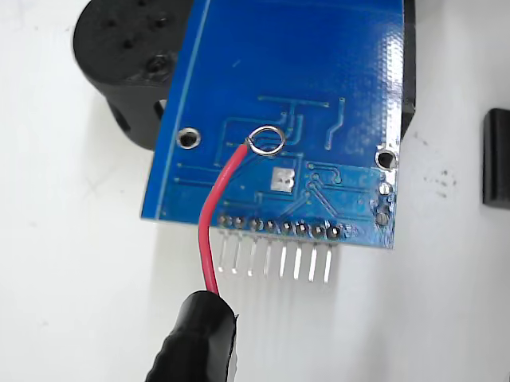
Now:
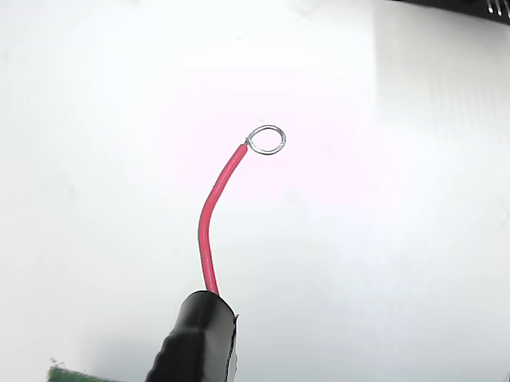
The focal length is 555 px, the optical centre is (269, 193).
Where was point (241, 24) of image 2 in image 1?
[35, 204]
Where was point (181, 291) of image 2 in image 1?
out of view
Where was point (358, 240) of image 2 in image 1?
out of view
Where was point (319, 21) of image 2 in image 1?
[108, 198]
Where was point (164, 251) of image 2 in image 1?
out of view
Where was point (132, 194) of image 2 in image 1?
out of view
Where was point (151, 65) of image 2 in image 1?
out of view
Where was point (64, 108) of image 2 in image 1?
out of view
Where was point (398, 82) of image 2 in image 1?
[179, 284]
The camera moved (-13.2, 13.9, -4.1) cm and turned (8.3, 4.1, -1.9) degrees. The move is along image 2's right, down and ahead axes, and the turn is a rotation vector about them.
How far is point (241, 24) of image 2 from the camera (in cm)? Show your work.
In image 1: (35, 204)
Lens distortion: too large to triangulate
Estimated depth ≈ 30.4 cm
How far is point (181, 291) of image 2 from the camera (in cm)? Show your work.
In image 1: out of view, so can't triangulate
Estimated depth ≈ 23.7 cm
